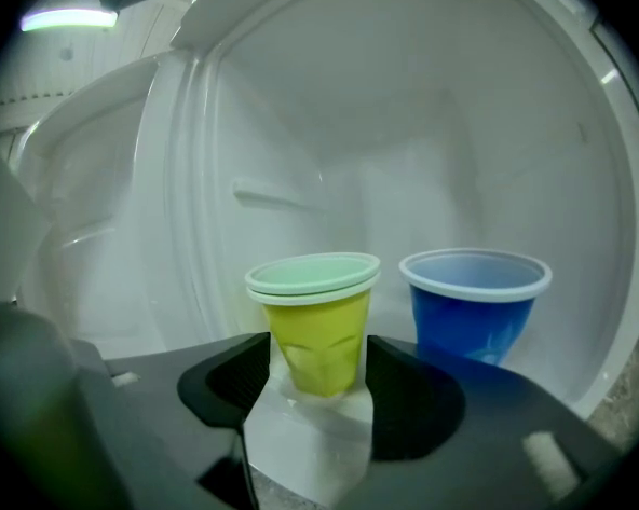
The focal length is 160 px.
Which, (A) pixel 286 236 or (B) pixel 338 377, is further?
(A) pixel 286 236

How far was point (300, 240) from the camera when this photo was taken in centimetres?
18.1

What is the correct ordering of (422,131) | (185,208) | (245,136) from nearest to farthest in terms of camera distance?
(185,208) → (245,136) → (422,131)

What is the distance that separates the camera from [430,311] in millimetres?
62

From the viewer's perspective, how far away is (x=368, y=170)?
192mm

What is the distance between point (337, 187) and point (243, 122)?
0.454 feet

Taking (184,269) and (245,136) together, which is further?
(245,136)

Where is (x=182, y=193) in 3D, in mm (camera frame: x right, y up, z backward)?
(-93, 43, -88)

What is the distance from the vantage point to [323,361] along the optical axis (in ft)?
0.261

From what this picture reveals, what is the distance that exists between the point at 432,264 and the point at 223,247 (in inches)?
5.65

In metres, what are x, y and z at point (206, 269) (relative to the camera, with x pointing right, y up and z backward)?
(-0.076, -0.009, -0.097)

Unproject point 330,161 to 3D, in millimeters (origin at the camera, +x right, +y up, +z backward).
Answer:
(16, 134, -214)

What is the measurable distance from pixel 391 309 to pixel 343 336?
0.400 ft

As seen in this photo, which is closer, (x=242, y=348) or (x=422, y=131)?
(x=242, y=348)

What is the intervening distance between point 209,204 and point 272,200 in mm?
62

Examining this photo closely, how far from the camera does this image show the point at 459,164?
13.5 cm

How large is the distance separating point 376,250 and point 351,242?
0.034 metres

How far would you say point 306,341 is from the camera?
74mm

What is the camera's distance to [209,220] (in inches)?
3.91

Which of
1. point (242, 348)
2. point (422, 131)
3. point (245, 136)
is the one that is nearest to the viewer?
point (242, 348)

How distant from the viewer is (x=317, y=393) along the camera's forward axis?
3.60 inches

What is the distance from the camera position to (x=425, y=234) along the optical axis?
16.8 centimetres

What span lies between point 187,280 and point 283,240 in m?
0.092
